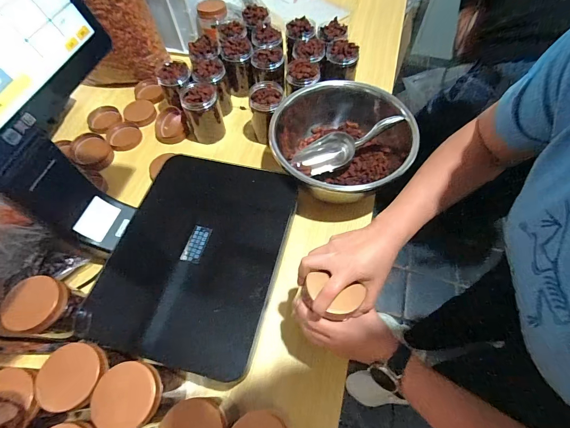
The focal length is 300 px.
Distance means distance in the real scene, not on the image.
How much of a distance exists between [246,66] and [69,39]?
17.44 inches

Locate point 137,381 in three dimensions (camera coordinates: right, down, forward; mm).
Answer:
(-193, 219, 397)

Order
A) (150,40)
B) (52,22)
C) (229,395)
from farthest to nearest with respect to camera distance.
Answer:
(150,40), (229,395), (52,22)

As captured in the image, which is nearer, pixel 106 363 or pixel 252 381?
pixel 106 363

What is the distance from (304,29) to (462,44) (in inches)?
17.28

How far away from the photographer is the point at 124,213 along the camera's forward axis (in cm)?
56.8

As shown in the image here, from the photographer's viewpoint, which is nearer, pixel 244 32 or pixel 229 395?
pixel 229 395

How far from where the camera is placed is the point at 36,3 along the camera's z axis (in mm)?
351

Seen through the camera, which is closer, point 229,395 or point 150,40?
point 229,395

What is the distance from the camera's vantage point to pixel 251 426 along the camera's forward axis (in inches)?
14.59

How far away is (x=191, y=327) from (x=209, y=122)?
0.494m

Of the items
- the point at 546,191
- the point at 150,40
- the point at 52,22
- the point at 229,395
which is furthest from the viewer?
the point at 150,40

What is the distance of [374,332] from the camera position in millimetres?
404

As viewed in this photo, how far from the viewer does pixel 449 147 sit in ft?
1.415

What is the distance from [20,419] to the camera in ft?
1.218

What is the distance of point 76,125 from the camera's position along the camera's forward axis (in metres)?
0.874

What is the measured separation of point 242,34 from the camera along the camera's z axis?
30.05 inches

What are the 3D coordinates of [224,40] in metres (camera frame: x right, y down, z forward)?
(-0.152, -0.431, 0.755)

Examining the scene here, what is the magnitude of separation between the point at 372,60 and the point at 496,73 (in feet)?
2.183

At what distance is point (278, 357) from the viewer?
0.512 meters

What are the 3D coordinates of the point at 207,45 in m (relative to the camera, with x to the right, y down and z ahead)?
(-0.189, -0.410, 0.740)

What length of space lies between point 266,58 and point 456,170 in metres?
0.505
